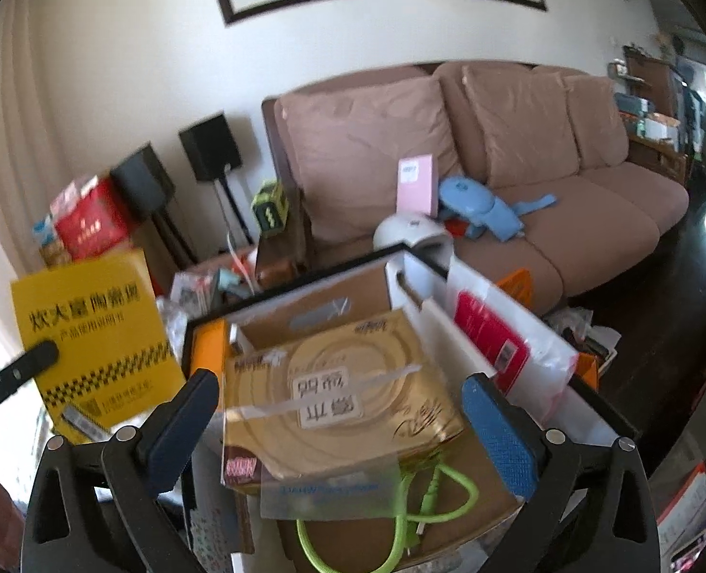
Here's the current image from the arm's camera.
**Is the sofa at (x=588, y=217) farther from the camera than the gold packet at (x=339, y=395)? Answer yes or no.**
yes

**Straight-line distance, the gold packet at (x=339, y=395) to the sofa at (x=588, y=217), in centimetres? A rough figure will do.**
approximately 95 cm

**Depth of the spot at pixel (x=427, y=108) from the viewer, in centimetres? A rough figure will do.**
approximately 82 cm

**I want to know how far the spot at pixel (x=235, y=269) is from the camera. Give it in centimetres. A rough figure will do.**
approximately 84 cm

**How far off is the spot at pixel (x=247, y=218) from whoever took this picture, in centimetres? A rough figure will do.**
approximately 115 cm

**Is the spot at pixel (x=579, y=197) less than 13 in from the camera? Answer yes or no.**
no

